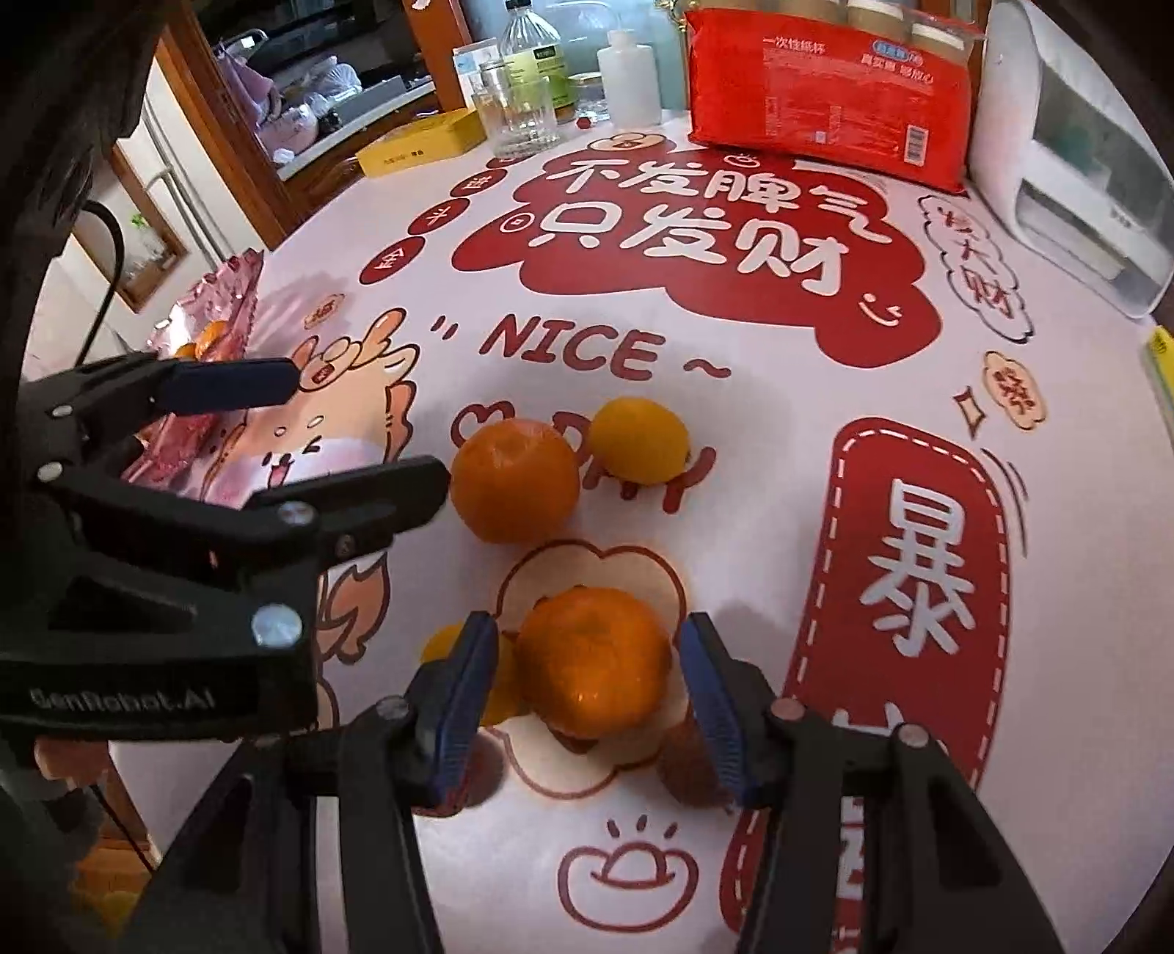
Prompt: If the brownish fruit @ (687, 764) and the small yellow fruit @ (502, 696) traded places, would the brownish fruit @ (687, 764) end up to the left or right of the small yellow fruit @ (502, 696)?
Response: left

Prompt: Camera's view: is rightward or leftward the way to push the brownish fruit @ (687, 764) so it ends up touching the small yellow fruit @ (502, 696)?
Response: leftward

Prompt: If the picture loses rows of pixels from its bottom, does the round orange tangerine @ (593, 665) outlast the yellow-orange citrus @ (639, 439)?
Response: no

